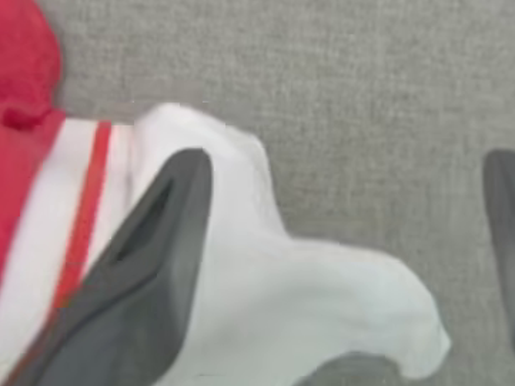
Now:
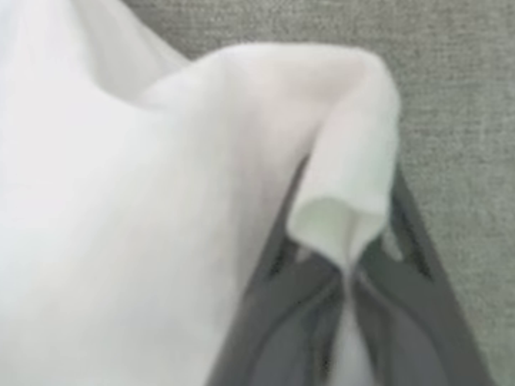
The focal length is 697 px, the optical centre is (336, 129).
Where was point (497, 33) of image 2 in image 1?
[361, 119]
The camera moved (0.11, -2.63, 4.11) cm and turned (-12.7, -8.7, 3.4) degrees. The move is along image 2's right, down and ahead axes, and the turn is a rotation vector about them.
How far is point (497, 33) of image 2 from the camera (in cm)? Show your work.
In image 1: (361, 119)
Lens distortion: small
With the camera's turn undone = (361, 119) rotated by (12.7, 8.7, -3.4) degrees = (466, -45)
Parallax in y = -45 - 33 = -78 px
Pixels from centre = -45 - 129 = -174 px
Depth = (focal length · move down - pixels from centre · move ahead) / parallax = (697 · (-2.63) - (-174) · 4.11) / (-78) = (-1833.11 - (-715.14)) / (-78) = -1117.97 / (-78) = 14.3 cm
